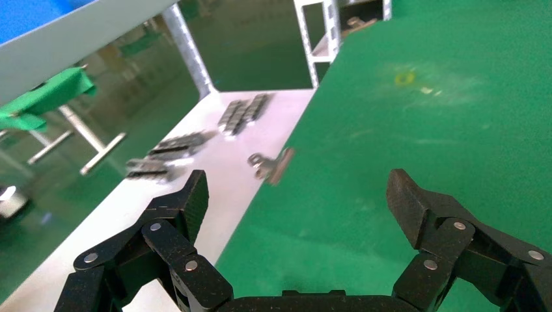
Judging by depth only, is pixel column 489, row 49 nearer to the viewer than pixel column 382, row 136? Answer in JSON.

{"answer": false}

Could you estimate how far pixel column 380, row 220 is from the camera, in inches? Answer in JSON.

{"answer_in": 14.9}

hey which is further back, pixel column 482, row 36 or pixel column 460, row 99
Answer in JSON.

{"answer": "pixel column 482, row 36"}

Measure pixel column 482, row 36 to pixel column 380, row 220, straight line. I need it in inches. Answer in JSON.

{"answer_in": 20.1}

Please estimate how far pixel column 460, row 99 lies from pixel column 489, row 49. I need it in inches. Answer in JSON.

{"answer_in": 6.9}

